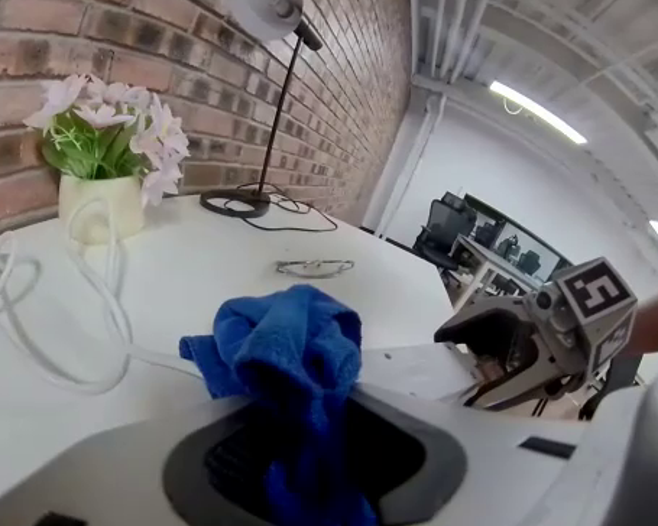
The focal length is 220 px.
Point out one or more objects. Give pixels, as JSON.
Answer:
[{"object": "bunched blue cloth", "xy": [285, 348]}]

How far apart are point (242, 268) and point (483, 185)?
12.869 feet

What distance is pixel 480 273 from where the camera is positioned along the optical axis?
176.6 centimetres

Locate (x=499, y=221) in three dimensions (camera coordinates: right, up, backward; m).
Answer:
(2.815, 0.699, -3.132)

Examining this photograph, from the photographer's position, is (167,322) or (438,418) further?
(167,322)

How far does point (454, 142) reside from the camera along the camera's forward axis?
2902 millimetres

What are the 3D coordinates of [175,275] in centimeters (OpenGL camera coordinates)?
(-16.2, -1.2, -19.8)

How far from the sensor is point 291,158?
775mm

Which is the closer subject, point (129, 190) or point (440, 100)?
point (129, 190)

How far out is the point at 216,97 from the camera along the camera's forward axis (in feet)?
1.199

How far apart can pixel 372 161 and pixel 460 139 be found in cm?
182.4

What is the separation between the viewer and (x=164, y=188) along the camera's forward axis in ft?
0.725

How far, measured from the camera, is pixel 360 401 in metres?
0.084

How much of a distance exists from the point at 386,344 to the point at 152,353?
22.5cm

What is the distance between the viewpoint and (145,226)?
253mm

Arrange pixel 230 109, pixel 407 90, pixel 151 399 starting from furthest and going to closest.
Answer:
pixel 407 90 → pixel 230 109 → pixel 151 399

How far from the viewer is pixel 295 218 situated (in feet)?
1.727

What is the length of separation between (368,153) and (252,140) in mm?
1626
